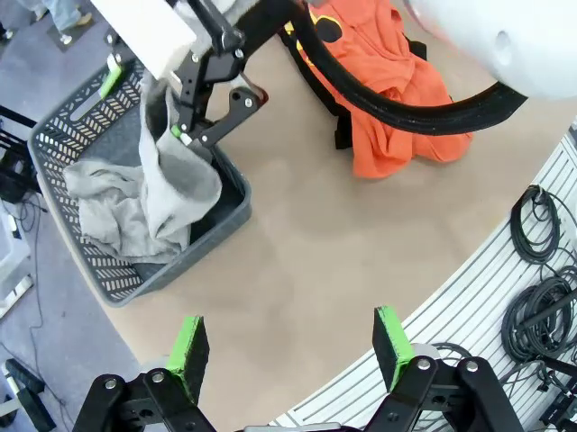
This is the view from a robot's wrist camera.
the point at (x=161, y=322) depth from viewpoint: 455 mm
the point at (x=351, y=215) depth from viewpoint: 478 mm
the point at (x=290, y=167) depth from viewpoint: 487 mm
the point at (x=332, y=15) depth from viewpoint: 444 mm
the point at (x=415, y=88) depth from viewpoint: 434 mm
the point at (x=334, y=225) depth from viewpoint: 476 mm
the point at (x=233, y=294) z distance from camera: 462 mm
